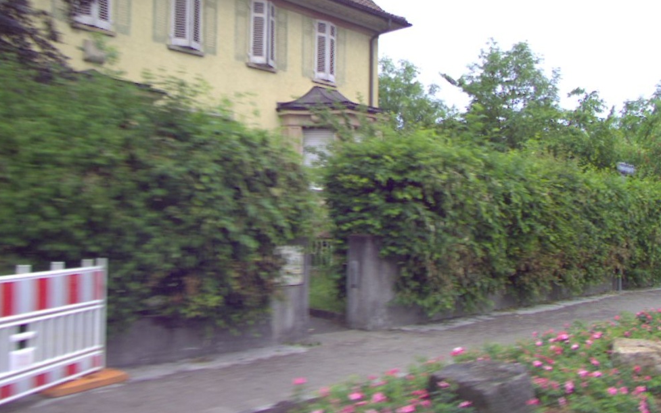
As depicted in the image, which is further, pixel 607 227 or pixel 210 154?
pixel 607 227

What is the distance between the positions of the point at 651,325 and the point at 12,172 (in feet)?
27.3

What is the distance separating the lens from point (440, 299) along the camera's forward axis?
10223 mm

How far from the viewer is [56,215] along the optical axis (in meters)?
5.42

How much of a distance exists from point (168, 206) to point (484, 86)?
17762mm

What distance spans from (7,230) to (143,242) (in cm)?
134

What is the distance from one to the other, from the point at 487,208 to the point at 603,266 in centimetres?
512

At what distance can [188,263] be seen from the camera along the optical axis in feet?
21.6

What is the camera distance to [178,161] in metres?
6.55

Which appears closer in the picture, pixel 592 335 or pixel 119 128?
pixel 119 128

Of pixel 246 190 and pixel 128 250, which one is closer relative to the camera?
pixel 128 250

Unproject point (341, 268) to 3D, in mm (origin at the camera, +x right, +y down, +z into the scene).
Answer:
(135, 884, 10179)

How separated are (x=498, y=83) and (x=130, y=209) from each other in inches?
723

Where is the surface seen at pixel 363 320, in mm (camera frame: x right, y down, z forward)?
(439, 1540, 9527)

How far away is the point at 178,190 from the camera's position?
254 inches

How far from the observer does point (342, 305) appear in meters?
10.7

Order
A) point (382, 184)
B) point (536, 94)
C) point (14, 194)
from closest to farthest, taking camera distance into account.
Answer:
point (14, 194) < point (382, 184) < point (536, 94)

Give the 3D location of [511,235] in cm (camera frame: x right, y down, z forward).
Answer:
(297, 47, 1172)

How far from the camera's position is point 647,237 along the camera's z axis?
53.0 feet

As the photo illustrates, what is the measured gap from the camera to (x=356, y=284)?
31.6ft

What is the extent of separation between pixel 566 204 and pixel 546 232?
78cm

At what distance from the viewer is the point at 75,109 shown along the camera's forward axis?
5.79 meters

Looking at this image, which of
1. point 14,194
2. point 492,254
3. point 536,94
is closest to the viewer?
point 14,194
